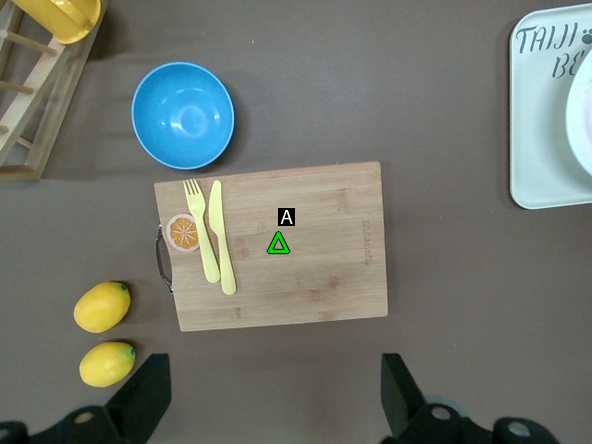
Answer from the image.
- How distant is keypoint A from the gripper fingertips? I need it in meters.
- Approximately 0.375m.
